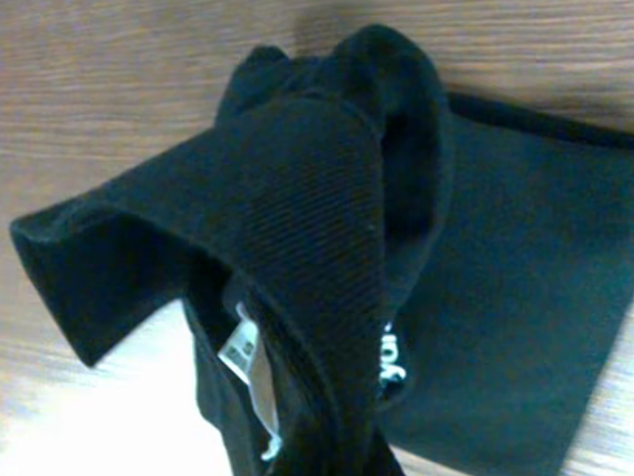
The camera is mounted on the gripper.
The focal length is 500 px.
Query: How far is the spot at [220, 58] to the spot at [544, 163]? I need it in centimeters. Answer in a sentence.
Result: The straight-line distance between the spot at [220, 58] and the spot at [544, 163] is 16.9 cm.
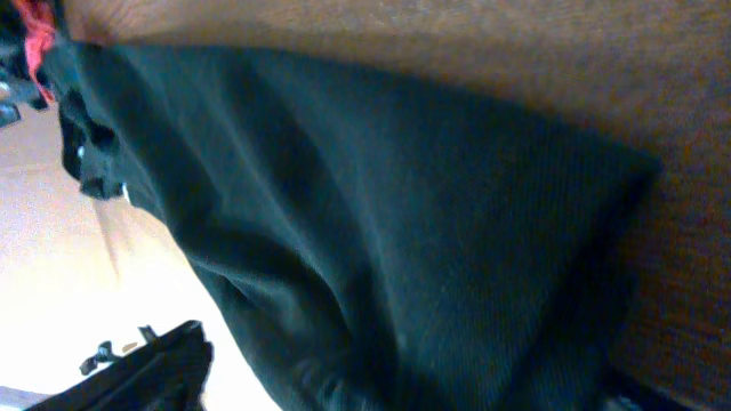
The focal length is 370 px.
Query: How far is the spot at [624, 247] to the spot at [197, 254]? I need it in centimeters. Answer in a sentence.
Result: The straight-line distance between the spot at [624, 247] and the spot at [197, 254] is 15.9 cm.
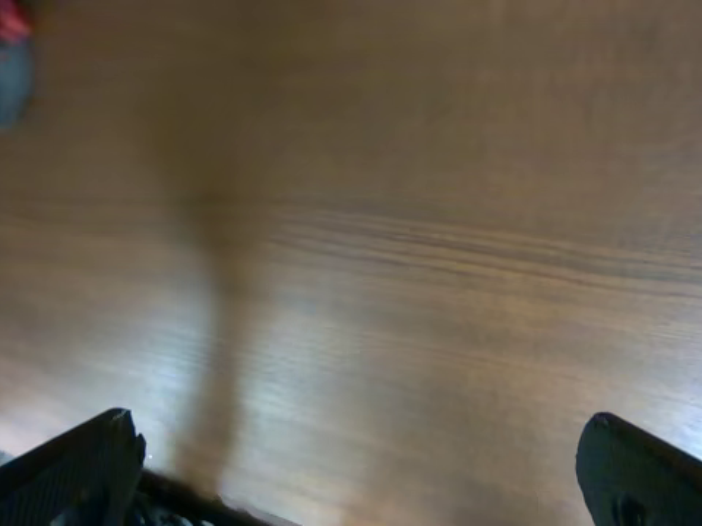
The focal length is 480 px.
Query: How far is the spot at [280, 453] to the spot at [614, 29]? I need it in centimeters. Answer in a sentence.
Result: The straight-line distance between the spot at [280, 453] and the spot at [614, 29] is 45.9 cm.
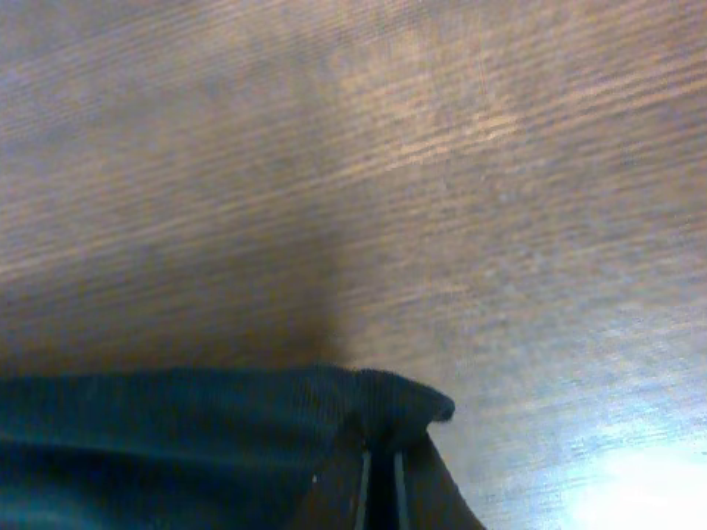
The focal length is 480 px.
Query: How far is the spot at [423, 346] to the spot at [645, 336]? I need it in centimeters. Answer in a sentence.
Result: The straight-line distance between the spot at [423, 346] and the spot at [645, 336] is 6.1 cm.
